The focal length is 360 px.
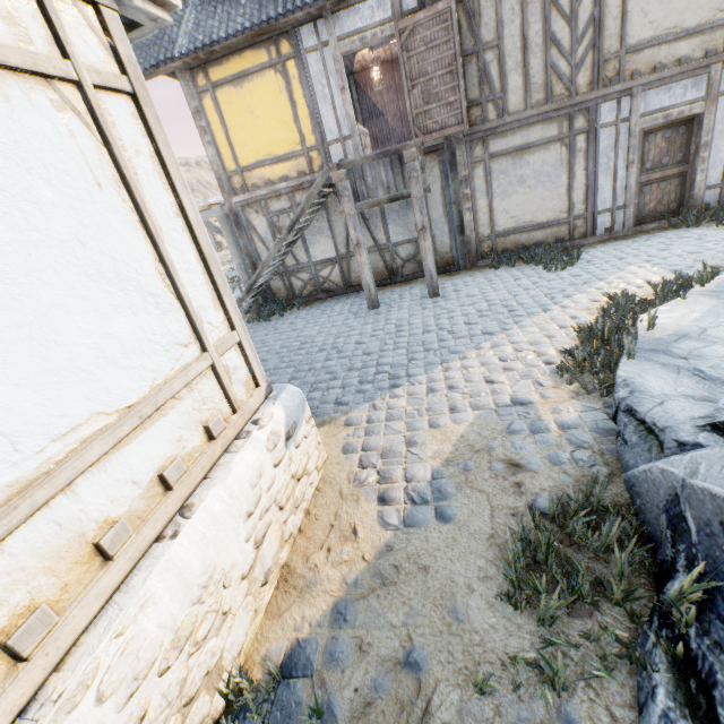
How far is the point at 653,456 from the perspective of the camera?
258cm

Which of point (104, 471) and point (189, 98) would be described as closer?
point (104, 471)

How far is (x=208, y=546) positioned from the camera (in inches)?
86.6

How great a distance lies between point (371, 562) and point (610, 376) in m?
3.30

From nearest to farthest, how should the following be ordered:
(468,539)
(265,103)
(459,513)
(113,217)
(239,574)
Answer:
(113,217) → (239,574) → (468,539) → (459,513) → (265,103)

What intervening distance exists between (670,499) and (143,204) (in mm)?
3780

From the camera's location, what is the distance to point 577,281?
6.82 meters

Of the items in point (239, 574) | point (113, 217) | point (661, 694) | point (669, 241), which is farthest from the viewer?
point (669, 241)

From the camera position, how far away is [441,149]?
8289 millimetres

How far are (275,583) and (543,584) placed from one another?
6.24ft

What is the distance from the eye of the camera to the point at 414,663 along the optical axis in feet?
6.98

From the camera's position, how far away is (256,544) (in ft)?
8.62

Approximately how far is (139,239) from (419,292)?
6971 mm

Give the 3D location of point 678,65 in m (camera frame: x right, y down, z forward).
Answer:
(6.28, -5.90, 7.19)

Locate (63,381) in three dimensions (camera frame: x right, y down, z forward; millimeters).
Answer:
(-1478, 98, 1795)

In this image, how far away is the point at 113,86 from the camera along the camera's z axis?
2.23m

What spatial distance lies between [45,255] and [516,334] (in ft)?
17.7

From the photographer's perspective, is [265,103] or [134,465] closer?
[134,465]

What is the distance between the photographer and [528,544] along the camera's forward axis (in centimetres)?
254

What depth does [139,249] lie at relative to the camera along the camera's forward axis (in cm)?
231

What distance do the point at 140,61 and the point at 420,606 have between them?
11.2m

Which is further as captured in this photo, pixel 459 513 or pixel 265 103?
pixel 265 103

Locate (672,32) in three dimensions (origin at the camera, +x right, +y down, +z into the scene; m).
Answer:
(6.00, -6.37, 6.99)
